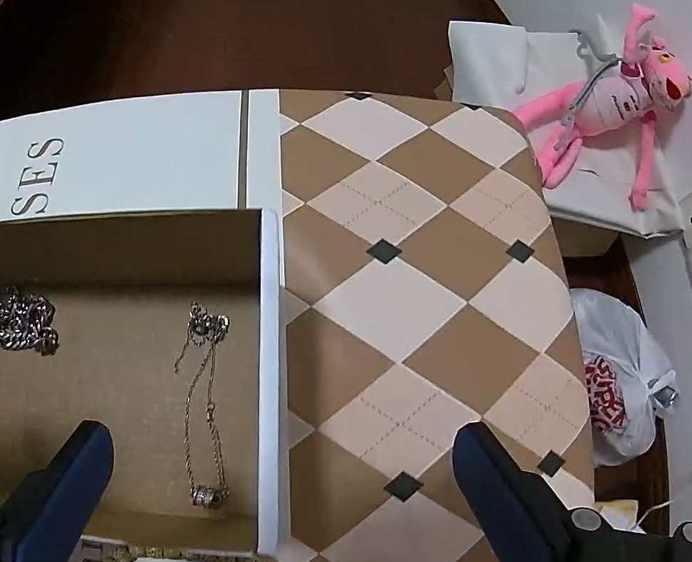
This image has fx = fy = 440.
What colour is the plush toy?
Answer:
Mostly pink
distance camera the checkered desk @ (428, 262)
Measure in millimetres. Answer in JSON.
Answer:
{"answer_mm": 240}
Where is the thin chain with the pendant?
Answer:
It is inside the open box, to the right of another chain.
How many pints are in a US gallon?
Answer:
8 pints
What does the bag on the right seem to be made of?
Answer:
It seems to be made of thin plastic.
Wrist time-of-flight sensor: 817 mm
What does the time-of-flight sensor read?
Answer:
The time-of-flight sensor reads 817 mm.
